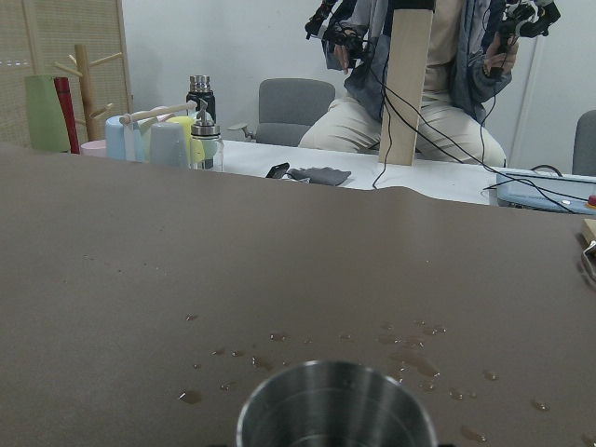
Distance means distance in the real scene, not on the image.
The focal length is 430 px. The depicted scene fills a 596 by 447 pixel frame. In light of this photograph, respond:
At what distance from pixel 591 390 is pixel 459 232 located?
257 mm

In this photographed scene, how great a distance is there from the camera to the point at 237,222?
0.525 meters

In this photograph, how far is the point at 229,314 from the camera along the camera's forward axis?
1.145 feet

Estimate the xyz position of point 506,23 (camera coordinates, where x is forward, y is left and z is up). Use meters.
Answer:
(1.175, -0.565, 0.551)

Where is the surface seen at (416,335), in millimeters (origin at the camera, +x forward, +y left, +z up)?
(331, -90, -84)

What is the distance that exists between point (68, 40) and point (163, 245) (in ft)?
5.405

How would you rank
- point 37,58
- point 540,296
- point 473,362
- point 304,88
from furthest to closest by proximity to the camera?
point 304,88 > point 37,58 > point 540,296 > point 473,362

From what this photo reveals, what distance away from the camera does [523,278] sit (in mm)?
417

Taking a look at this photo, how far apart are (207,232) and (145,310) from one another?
16.0cm

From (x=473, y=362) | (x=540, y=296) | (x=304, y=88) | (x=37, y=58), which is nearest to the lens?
(x=473, y=362)

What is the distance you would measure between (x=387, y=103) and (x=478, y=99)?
49.6 cm

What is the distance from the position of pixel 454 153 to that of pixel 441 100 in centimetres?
32.0

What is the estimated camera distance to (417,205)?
59.8cm

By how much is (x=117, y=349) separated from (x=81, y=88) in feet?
2.819

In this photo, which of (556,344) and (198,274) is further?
(198,274)

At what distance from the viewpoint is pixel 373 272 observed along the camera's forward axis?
1.377 feet

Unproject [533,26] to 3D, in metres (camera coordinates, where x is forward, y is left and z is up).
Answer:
(1.112, -0.605, 0.515)

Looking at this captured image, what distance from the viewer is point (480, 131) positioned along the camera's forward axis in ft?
4.495

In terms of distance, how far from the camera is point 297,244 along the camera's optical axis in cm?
47.2

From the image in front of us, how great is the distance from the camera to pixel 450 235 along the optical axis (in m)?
0.508

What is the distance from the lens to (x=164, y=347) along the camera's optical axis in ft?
1.011

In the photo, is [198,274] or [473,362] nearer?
[473,362]

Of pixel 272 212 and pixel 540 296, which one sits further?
pixel 272 212
